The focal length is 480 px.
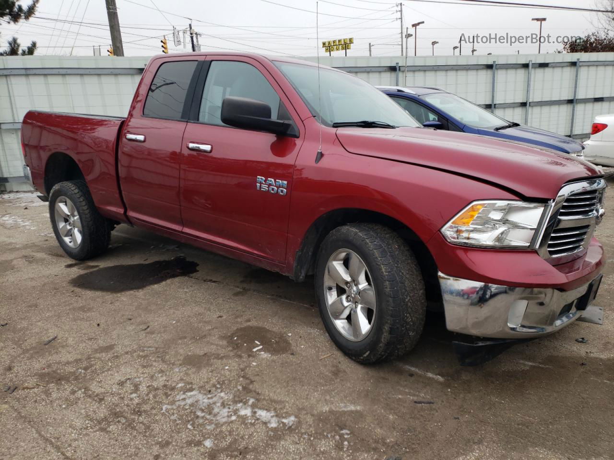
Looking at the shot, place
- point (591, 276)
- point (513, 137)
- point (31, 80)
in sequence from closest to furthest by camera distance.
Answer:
point (591, 276) → point (513, 137) → point (31, 80)

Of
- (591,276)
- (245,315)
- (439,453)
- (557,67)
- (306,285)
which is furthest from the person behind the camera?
(557,67)

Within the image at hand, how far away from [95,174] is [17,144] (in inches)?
244

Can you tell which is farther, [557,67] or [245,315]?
[557,67]

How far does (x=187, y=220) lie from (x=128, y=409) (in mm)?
1613

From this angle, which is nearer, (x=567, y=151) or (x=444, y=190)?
(x=444, y=190)

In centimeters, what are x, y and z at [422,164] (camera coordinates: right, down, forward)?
(59, -34, 247)

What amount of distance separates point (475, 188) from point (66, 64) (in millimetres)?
9254

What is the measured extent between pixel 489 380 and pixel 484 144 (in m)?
1.32

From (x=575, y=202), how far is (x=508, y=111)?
39.6 ft

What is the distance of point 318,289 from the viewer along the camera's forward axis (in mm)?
2967

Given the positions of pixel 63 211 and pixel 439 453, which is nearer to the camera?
pixel 439 453

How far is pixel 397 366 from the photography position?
283 centimetres

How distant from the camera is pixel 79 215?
14.9 feet

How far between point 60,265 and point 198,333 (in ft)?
7.46

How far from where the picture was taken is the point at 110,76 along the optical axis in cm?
959

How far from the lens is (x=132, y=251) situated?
5.13m

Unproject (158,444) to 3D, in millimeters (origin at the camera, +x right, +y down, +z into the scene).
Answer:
(-662, 959, 2158)

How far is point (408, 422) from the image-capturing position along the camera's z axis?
91.7 inches

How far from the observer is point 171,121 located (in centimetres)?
374

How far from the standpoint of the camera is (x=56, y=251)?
17.1 ft

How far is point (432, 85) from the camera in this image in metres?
12.4

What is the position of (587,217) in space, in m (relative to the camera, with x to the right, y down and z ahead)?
(1.46, -0.06, 2.53)
